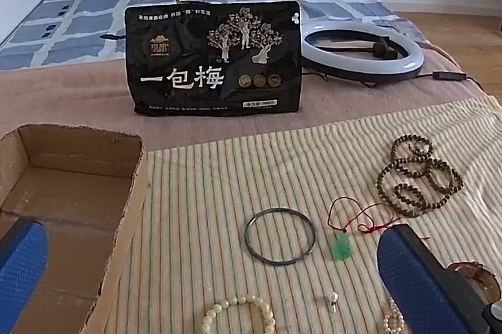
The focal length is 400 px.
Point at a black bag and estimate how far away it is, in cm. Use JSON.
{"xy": [194, 57], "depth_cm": 53.5}
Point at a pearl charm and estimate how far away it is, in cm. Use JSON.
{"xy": [259, 302], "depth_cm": 30.9}
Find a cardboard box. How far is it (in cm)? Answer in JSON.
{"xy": [72, 180], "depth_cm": 43.7}
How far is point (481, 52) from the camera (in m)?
1.450
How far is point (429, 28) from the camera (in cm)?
167.3
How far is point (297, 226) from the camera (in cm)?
38.2
